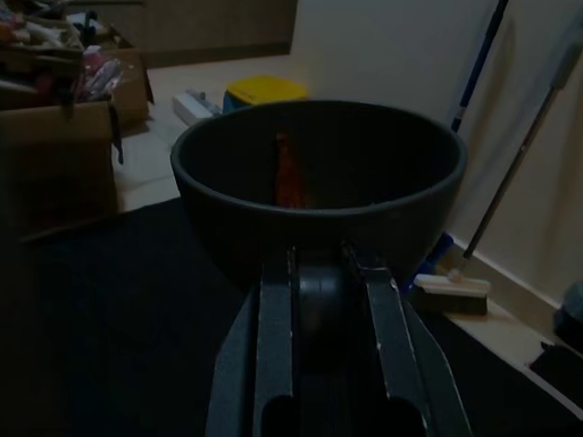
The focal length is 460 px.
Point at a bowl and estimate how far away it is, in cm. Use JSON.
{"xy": [319, 181], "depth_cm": 19.5}
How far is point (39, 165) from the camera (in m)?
1.037
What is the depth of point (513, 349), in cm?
103.6
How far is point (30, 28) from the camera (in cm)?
109.4
